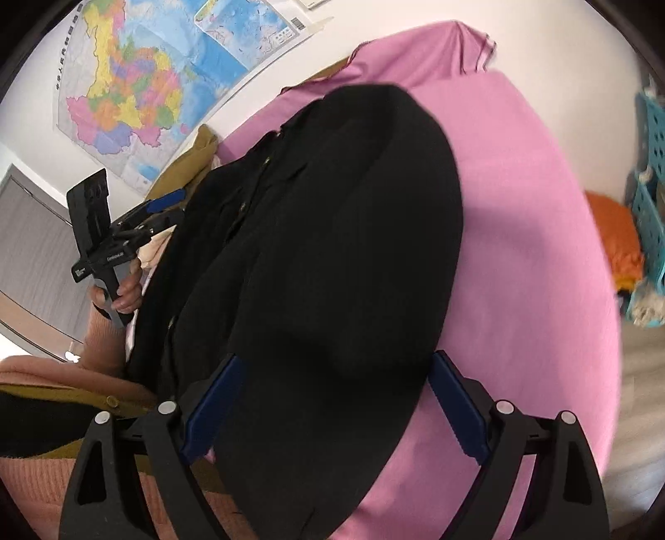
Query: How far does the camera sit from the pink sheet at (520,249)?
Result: 9.8 centimeters
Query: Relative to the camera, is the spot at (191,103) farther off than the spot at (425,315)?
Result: Yes
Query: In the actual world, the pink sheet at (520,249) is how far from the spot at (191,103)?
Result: 66.5 centimeters
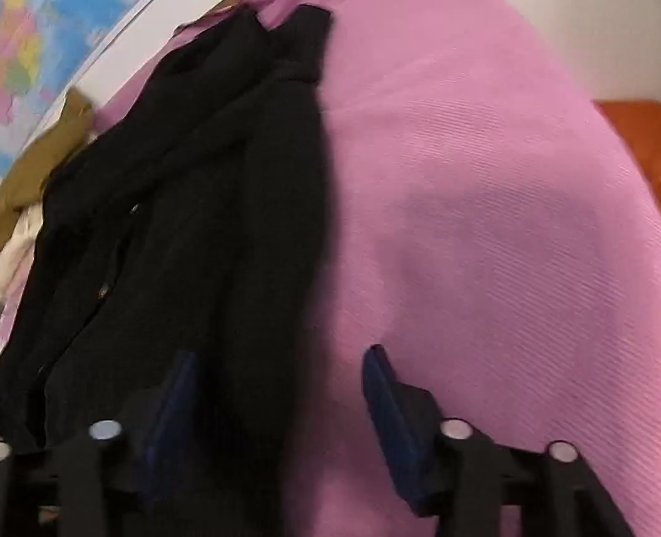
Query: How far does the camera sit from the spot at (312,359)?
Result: 13.7 centimeters
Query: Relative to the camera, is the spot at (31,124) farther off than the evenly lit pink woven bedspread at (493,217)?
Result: Yes
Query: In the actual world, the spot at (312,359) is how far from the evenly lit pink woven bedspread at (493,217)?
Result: 8.1 centimeters
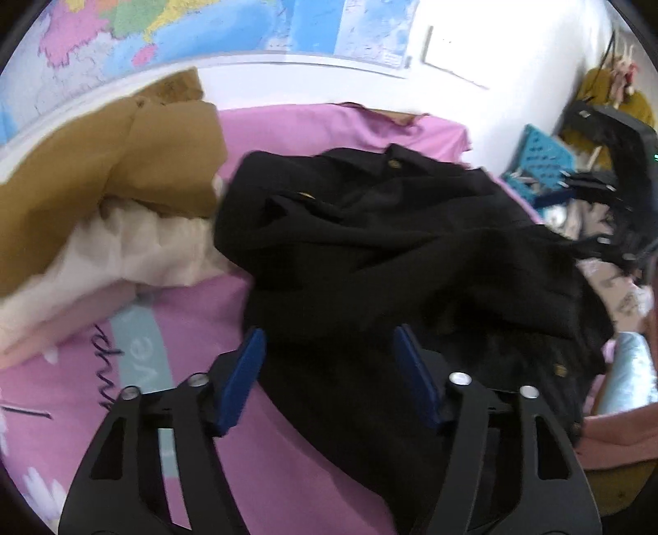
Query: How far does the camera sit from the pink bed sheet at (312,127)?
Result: 36.4 centimeters
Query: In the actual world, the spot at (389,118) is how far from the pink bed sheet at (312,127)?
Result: 14.6 centimeters
